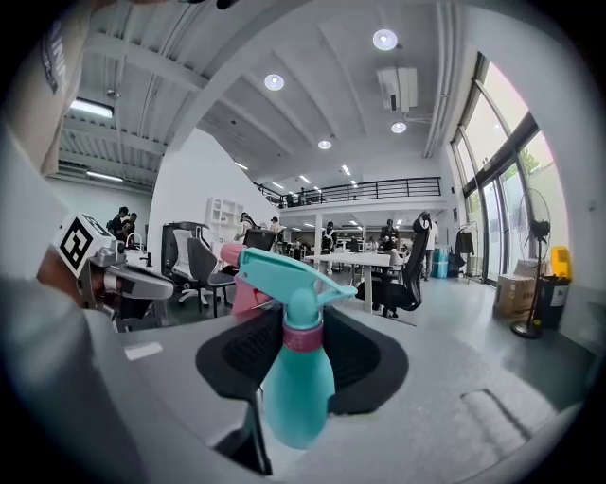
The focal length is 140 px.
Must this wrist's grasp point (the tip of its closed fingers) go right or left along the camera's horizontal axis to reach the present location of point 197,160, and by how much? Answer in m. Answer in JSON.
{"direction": "left", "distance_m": 2.495}

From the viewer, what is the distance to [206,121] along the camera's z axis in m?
4.094

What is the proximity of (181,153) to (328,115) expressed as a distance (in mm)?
5038

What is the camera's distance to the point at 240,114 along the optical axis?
4044 mm

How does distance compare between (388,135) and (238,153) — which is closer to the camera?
(388,135)

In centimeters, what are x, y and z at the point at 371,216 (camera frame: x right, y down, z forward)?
(295.9, -99.3, 583.3)

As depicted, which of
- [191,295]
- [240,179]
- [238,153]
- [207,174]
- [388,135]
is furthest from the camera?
[238,153]

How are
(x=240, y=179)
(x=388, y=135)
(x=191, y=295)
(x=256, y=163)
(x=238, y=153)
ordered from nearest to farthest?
1. (x=191, y=295)
2. (x=240, y=179)
3. (x=388, y=135)
4. (x=238, y=153)
5. (x=256, y=163)

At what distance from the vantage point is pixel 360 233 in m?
6.751

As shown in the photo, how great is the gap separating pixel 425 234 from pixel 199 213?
4000 millimetres

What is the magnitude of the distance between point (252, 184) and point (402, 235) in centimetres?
670.3

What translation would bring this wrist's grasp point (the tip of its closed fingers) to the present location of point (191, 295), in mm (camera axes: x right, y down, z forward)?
(-1371, 636, 1337)

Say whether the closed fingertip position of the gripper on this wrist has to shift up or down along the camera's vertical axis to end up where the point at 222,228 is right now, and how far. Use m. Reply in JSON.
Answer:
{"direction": "up", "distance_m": 0.353}

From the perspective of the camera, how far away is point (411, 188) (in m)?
4.479

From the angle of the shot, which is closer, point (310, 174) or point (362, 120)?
point (362, 120)

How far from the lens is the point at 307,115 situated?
180.17 inches

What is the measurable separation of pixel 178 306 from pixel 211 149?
3.677 metres

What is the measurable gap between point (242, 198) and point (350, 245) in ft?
12.111

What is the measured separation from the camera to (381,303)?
105.7cm

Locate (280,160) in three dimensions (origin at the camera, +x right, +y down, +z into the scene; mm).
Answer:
(-1255, -4429, 7314)

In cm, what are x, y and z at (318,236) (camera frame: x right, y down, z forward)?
(65.5, -12.9, 611.9)

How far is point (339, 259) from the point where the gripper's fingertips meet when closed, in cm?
88.8

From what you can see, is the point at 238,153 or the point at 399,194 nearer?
the point at 399,194

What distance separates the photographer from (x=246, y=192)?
4.176 metres

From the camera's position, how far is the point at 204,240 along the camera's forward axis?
86.54 inches

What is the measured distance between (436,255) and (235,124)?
850.2 cm

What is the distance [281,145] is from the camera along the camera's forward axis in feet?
19.827
